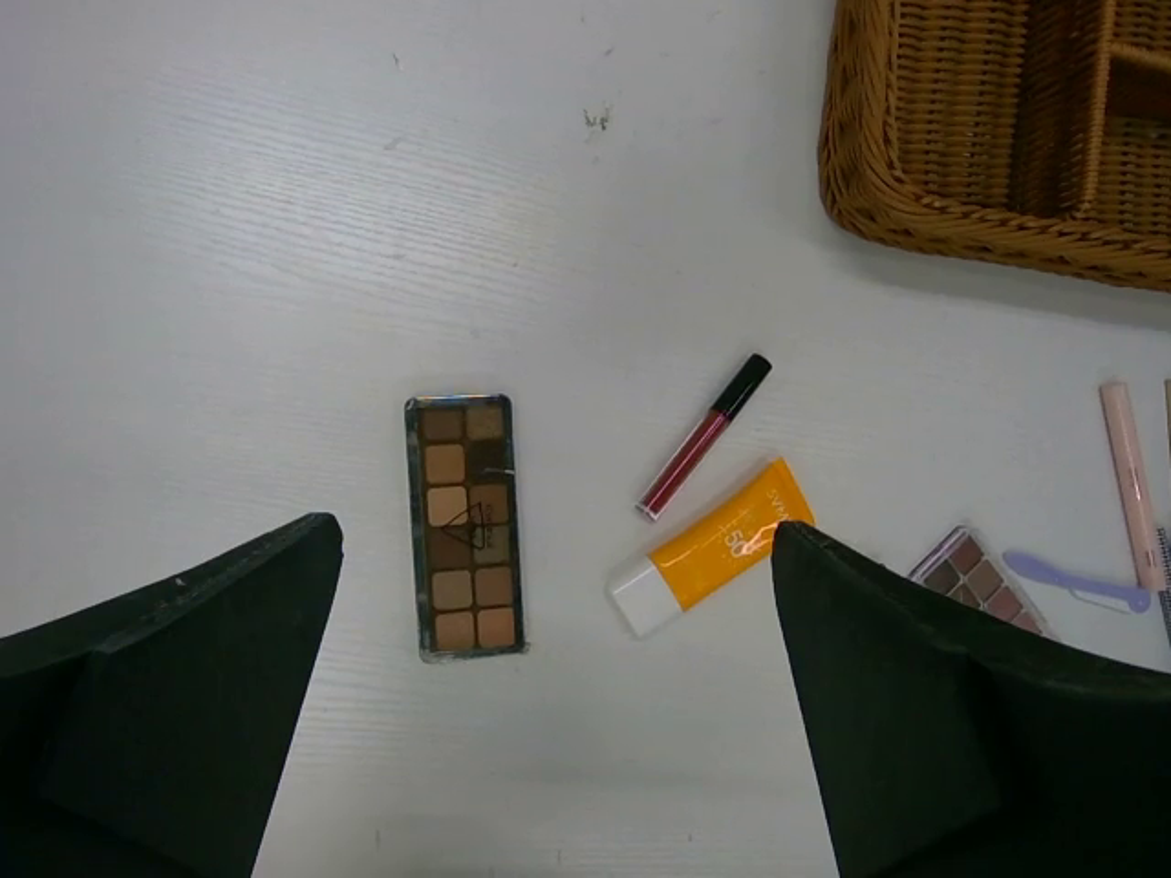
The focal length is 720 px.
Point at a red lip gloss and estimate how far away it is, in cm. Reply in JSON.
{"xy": [758, 366], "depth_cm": 37.5}
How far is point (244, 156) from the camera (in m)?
0.336
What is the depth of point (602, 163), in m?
0.368
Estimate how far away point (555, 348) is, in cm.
36.6
